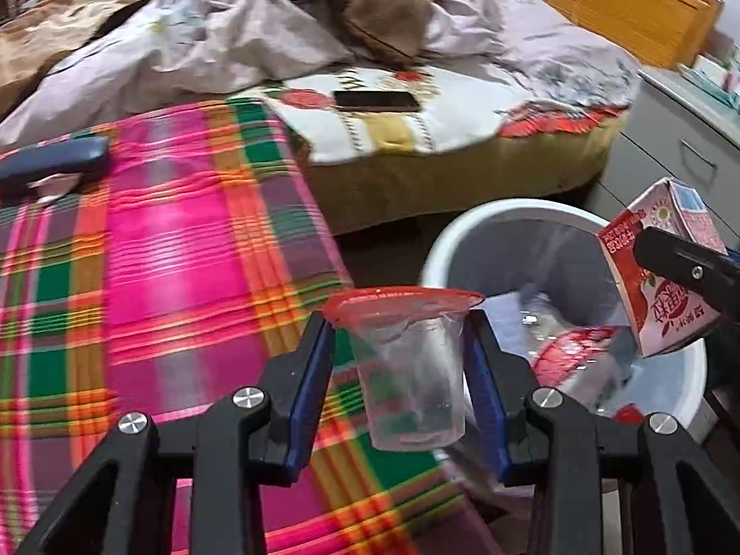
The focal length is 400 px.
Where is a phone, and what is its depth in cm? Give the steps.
Pixel: (356, 101)
Opposite edges: (334, 99), (418, 102)
Size in pixels = √((418 - 334)² + (102 - 99)²) = 84 px
Physical size ≈ 15.7 cm
Depth = focal length · physical size / size in pixels = 400 · 15.7 / 84 = 74.8 cm
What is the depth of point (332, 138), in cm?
59.5
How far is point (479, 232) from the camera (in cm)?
32.2
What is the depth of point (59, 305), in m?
0.195
